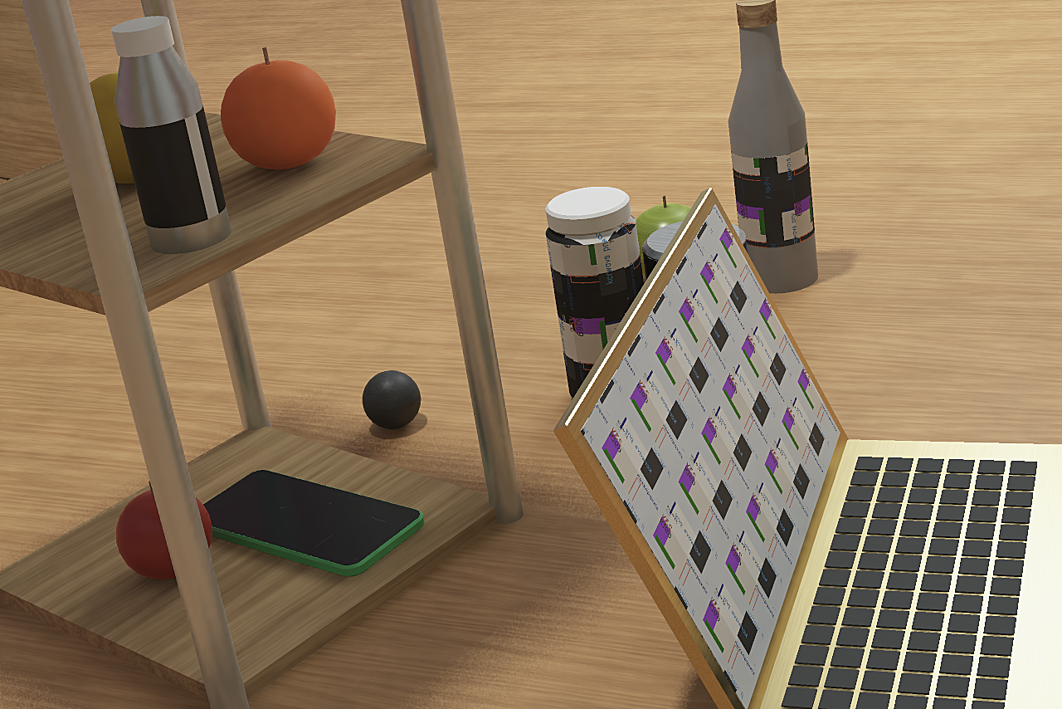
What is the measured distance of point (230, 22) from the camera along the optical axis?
256.0 centimetres

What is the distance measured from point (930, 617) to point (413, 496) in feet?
1.204

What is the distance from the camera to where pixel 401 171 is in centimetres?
103.4

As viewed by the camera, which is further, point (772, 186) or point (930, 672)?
point (772, 186)

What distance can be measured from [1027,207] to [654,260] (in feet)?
1.413

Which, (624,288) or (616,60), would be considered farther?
(616,60)

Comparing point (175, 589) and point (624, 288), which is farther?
point (624, 288)

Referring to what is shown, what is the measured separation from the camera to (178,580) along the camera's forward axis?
96.3cm

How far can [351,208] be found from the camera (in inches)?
39.73

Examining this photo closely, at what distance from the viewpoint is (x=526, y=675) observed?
3.275 ft

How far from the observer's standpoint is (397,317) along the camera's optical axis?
1.490 meters

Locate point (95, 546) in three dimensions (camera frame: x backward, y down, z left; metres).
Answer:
(-1.182, 0.128, 0.290)

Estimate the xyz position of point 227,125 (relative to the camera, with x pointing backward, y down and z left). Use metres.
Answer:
(-1.037, -0.133, 0.177)

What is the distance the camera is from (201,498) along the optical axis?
122.3 centimetres

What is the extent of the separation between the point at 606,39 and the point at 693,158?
0.490m

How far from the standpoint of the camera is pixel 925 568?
3.328 feet

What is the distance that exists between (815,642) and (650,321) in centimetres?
19.6

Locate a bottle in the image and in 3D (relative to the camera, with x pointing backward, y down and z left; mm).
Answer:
(771, 158), at (-1373, -152, -186)
